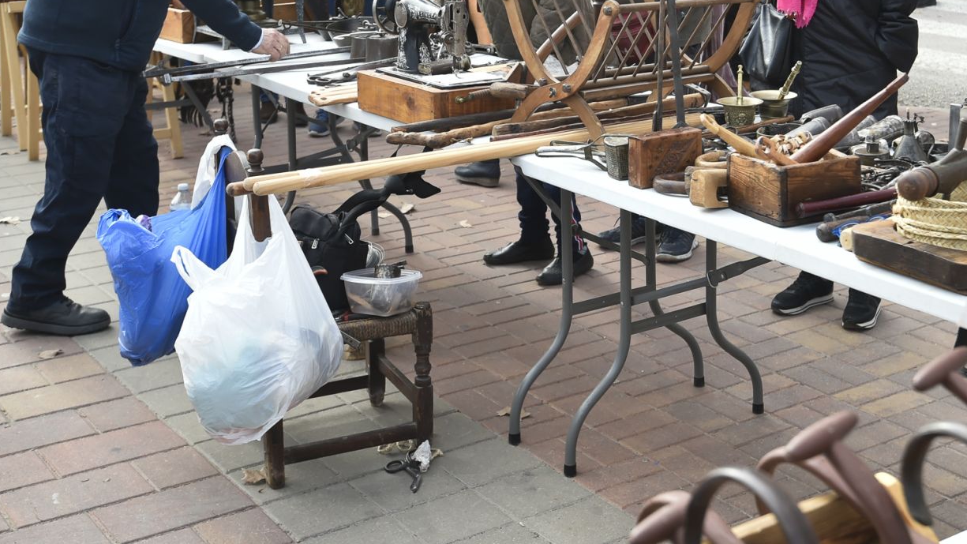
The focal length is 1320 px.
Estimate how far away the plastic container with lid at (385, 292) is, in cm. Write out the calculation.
Opposite edges: (340, 277), (421, 277)
True size across the view ≈ 24.0 cm
Apparent size = 421 − 340 = 81 px
Distance from the camera = focal length × true size / apparent size = 1320 × 24.0 / 81 = 391.1 cm
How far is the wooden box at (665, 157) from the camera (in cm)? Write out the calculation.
Opposite edges: (629, 152), (702, 152)
True size across the view ≈ 19.2 cm
Apparent size = 702 − 629 = 73 px
Distance from the camera = focal length × true size / apparent size = 1320 × 19.2 / 73 = 347.2 cm
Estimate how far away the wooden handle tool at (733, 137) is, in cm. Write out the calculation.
Opposite edges: (699, 116), (760, 156)
True size across the view ≈ 18.5 cm
Apparent size = √((760 − 699)² + (156 − 116)²) = 73 px
Distance from the camera = focal length × true size / apparent size = 1320 × 18.5 / 73 = 334.5 cm
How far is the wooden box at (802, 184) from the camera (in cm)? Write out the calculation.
Opposite edges: (728, 191), (861, 188)
True size across the view ≈ 31.6 cm
Apparent size = √((861 − 728)² + (191 − 188)²) = 133 px
Distance from the camera = focal length × true size / apparent size = 1320 × 31.6 / 133 = 313.6 cm
